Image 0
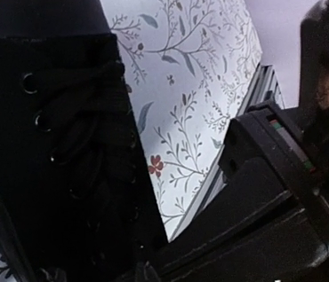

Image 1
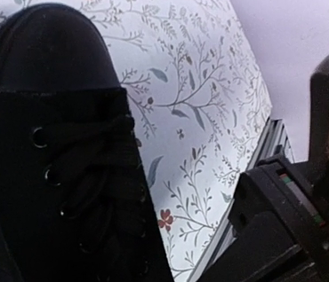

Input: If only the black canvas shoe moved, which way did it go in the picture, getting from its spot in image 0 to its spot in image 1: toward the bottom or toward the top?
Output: toward the bottom
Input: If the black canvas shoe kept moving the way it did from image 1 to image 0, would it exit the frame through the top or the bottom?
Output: the top
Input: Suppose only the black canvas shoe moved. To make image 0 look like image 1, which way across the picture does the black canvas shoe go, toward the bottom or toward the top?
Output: toward the bottom
